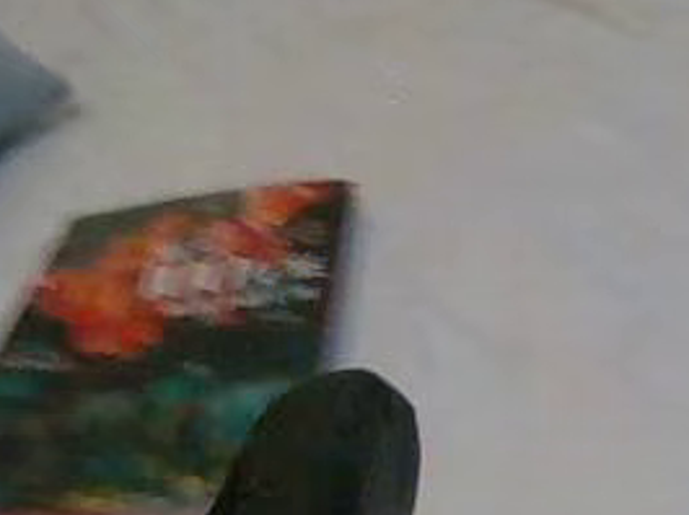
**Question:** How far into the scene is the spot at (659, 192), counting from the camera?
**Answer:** about 50.1 centimetres

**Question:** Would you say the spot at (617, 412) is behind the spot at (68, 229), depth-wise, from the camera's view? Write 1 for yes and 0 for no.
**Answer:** 0

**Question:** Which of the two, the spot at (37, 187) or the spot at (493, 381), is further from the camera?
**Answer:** the spot at (37, 187)

